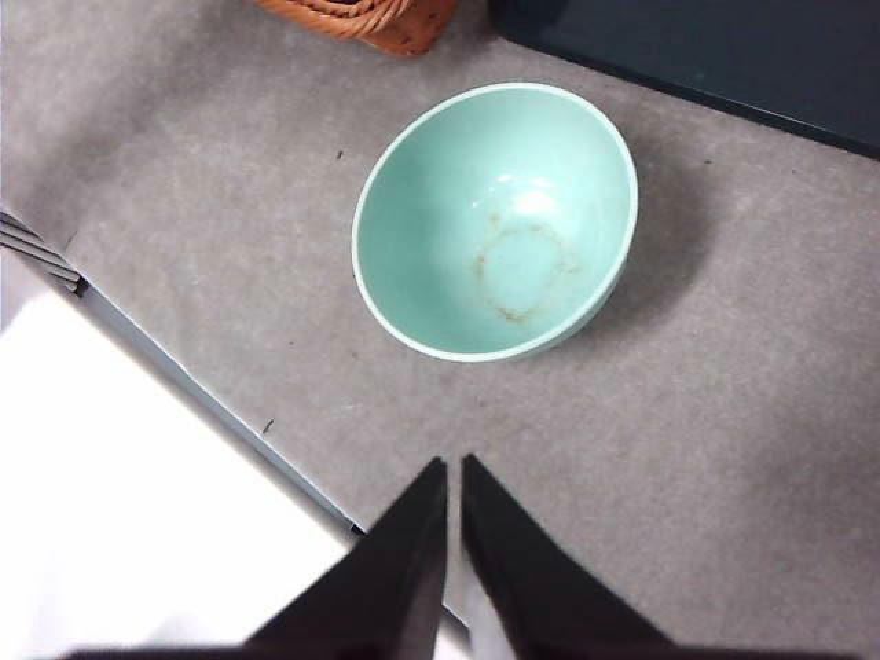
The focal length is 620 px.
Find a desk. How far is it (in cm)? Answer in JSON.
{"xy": [714, 454], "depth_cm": 24.4}
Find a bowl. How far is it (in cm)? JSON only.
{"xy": [498, 220], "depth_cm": 30.3}
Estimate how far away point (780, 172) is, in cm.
26.4
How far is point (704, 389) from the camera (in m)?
0.25
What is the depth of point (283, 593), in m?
0.30
